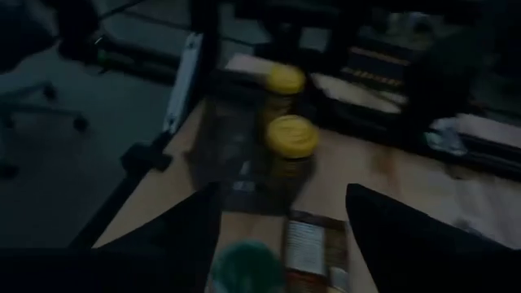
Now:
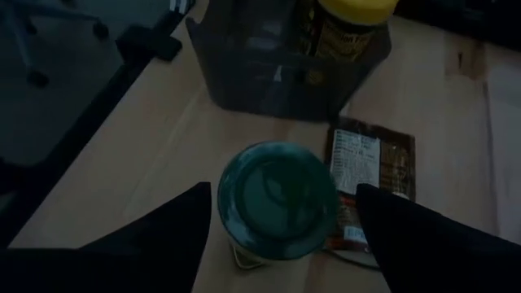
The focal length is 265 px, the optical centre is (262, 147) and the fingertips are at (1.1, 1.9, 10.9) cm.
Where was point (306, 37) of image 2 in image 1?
[262, 161]
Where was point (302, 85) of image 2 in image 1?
[262, 192]
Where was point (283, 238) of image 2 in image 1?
out of view
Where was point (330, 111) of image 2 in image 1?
[285, 207]
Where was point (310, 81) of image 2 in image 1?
[269, 189]
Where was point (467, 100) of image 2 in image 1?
[384, 193]
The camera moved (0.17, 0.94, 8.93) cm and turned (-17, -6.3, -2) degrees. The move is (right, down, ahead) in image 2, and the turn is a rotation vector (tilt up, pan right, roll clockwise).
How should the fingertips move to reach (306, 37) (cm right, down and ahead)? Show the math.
In image 1: (262, 161)
Lens distortion: small
With the camera's turn undone = (262, 161) rotated by (17, 6.3, 2) degrees = (293, 81)
Disparity in y = 81 - 37 = 44 px
Pixels from centre = 81 - 147 = -66 px
Depth = (focal length · move down - pixels from centre · move ahead) / disparity = (265 · 0.94 - (-66) · 8.93) / 44 = (249.1 - (-589.38)) / 44 = 838.48 / 44 = 19.1 cm
Right of the camera = (x - centre x) · depth / focal length = (306 - 262) · 19.1 / 265 = 3.2 cm
Down from the camera = (y - centre y) · depth / focal length = (37 - 147) · 19.1 / 265 = -7.9 cm
Offset = (right, down, depth) - fingertips = (3.2, -7.9, 19.1) - (1.1, 1.9, 10.9) = (2.1, -9.8, 8.2) cm
If I closed now, would that point be between the fingertips? no
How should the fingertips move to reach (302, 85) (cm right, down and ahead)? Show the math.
In image 1: (262, 192)
Lens distortion: small
With the camera's turn undone = (262, 192) rotated by (17, 6.3, 2) degrees = (291, 113)
Disparity in y = 113 - 85 = 28 px
Pixels from centre = 113 - 147 = -34 px
Depth = (focal length · move down - pixels from centre · move ahead) / disparity = (265 · 0.94 - (-34) · 8.93) / 28 = (249.1 - (-303.62)) / 28 = 552.72 / 28 = 19.7 cm
Right of the camera = (x - centre x) · depth / focal length = (302 - 262) · 19.7 / 265 = 3.0 cm
Down from the camera = (y - centre y) · depth / focal length = (85 - 147) · 19.7 / 265 = -4.6 cm
Offset = (right, down, depth) - fingertips = (3.0, -4.6, 19.7) - (1.1, 1.9, 10.9) = (1.9, -6.5, 8.8) cm
If I closed now, would that point be between the fingertips? no
